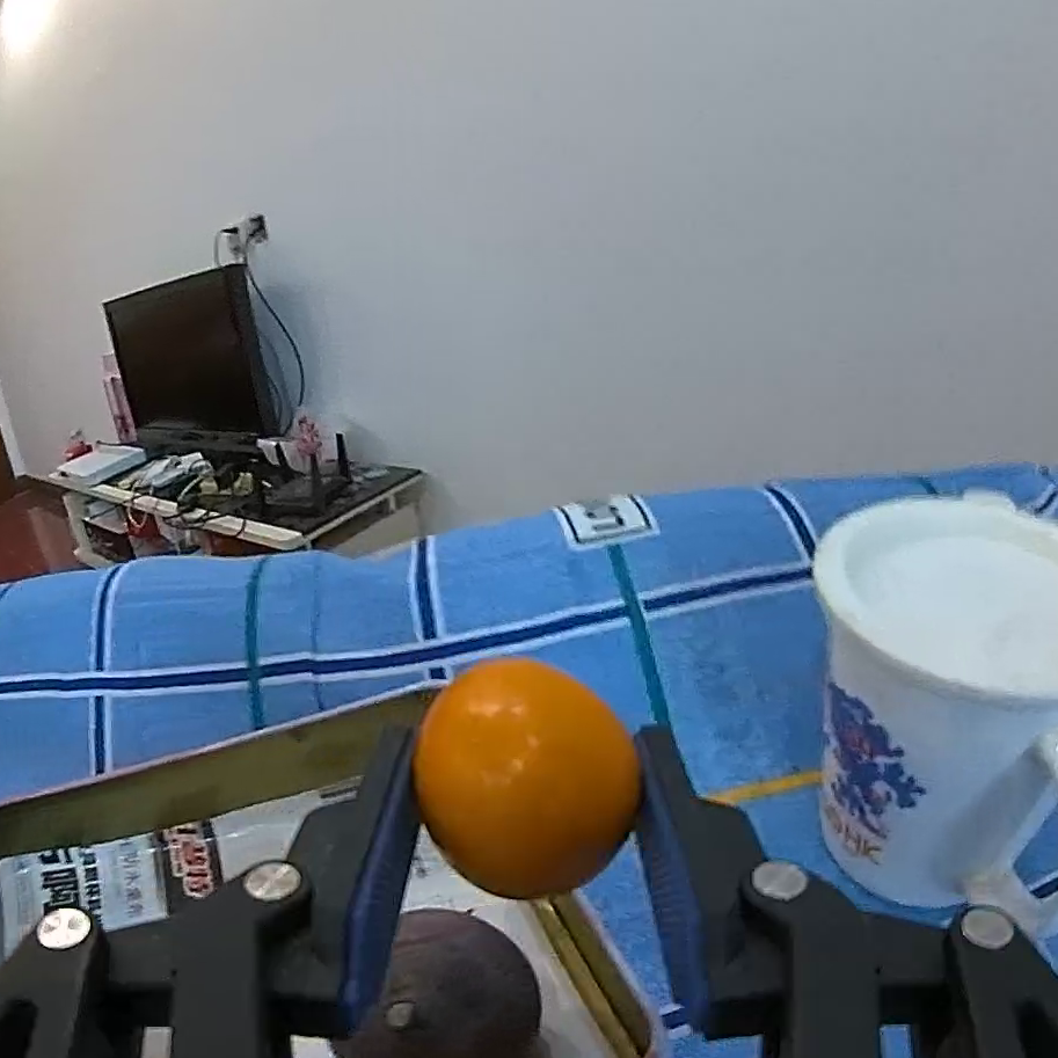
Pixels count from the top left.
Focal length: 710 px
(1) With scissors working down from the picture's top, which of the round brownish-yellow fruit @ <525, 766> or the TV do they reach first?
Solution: the TV
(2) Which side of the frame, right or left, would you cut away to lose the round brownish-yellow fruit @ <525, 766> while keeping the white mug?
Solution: left
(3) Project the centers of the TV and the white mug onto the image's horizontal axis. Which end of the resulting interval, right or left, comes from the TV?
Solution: left
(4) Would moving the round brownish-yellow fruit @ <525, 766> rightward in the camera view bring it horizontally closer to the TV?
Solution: no
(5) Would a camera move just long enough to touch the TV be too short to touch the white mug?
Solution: no
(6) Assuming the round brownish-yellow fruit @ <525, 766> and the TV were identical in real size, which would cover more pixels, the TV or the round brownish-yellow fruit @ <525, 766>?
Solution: the round brownish-yellow fruit
